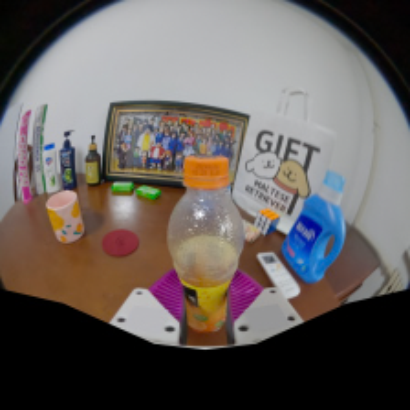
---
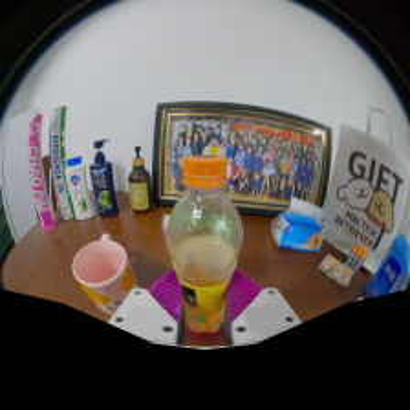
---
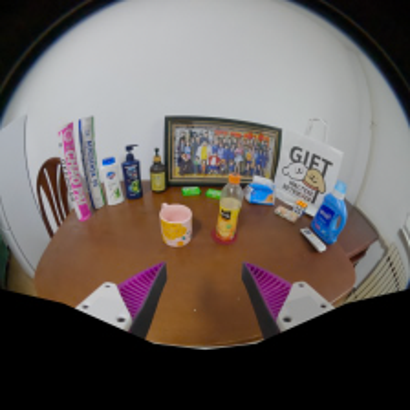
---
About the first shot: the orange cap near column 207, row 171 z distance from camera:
8.5cm.
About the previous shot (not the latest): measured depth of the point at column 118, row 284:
16.2cm.
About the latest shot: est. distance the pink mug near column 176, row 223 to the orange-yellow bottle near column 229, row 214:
14.8cm.
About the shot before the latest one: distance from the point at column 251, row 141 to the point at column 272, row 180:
13.8cm.
